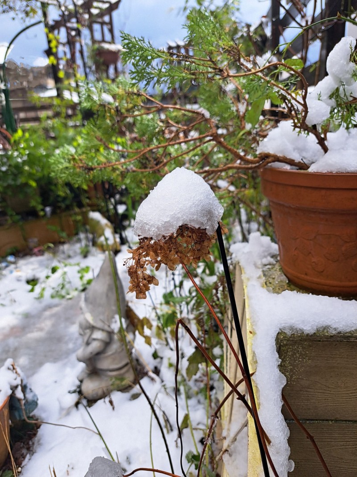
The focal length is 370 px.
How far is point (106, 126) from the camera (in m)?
0.78
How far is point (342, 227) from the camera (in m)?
0.54
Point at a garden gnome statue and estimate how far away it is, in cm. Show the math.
Location: (102, 336)
Opposite edges: (101, 398), (106, 255)
Span in the image = √((106 − 101)² + (398 − 255)²) = 143 px
Physical span ≈ 38.8 cm
Depth = focal length × physical span / span in the image = 370 × 38.8 / 143 = 100.4 cm
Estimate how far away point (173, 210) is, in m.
0.36
